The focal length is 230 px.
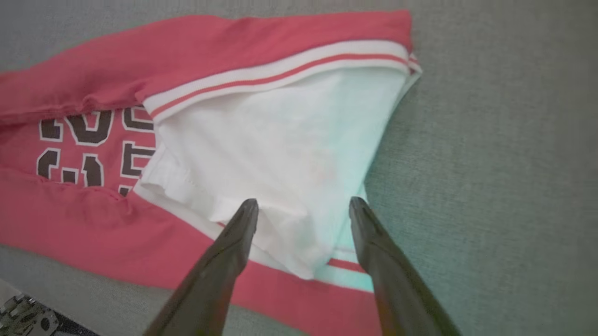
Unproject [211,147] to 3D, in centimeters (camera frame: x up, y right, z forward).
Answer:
(2.3, -5.1, 13.3)

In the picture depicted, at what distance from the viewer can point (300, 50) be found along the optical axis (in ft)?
0.414

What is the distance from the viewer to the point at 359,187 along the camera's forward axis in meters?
0.120

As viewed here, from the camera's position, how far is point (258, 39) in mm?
137

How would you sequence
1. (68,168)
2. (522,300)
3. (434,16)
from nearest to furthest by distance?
(522,300)
(434,16)
(68,168)

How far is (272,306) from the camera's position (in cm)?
13.8

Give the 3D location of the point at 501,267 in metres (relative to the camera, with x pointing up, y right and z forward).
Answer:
(-0.045, 0.111, 0.122)

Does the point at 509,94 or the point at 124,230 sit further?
the point at 124,230

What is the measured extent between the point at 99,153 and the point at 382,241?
21.0cm

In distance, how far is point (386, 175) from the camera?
0.136 m

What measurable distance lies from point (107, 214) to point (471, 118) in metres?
0.245

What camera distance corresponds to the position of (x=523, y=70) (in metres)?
0.131

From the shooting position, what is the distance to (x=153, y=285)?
153 millimetres

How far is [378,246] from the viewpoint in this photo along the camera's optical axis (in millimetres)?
79

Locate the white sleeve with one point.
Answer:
[280,154]

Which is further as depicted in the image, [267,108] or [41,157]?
[41,157]

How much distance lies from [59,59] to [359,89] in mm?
220

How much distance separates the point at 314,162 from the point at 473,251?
0.101 m
